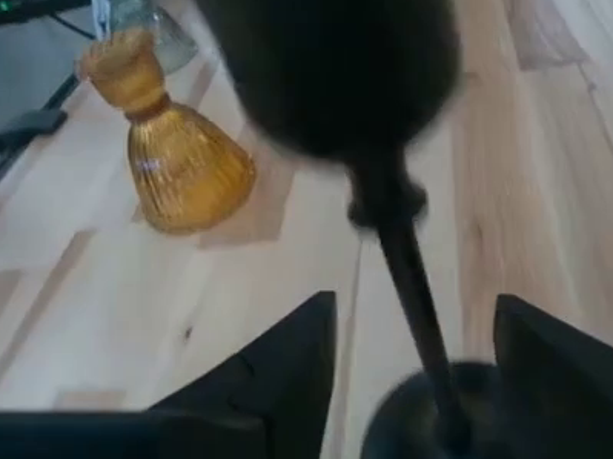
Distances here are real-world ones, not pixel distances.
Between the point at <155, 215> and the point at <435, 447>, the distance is 0.198 m.
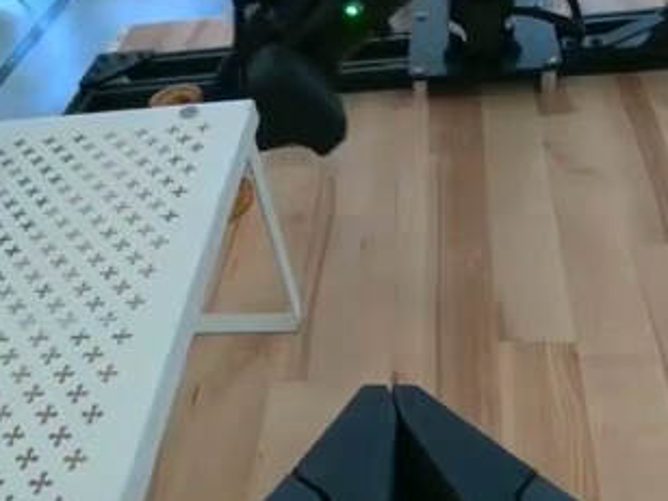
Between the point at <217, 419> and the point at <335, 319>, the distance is 0.101 m.
